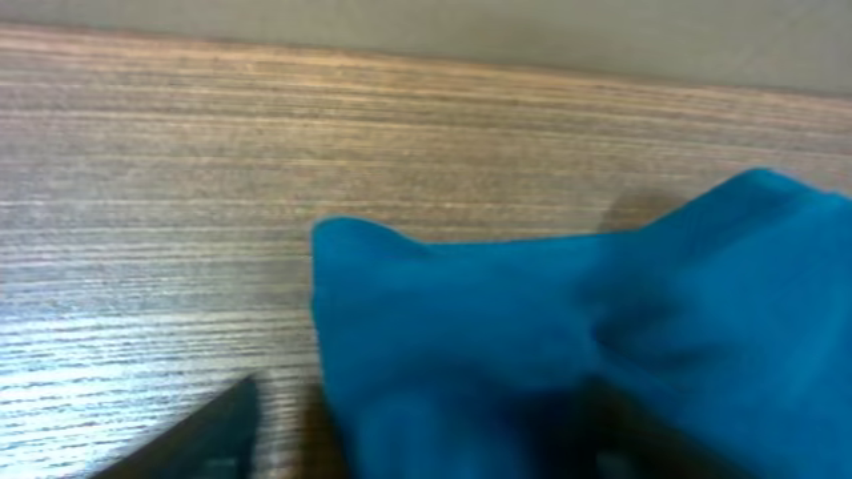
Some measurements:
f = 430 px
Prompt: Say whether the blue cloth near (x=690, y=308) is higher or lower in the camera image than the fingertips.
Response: higher

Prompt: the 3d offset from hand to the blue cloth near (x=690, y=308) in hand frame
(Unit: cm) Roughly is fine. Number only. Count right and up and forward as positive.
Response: [+7, +1, +2]

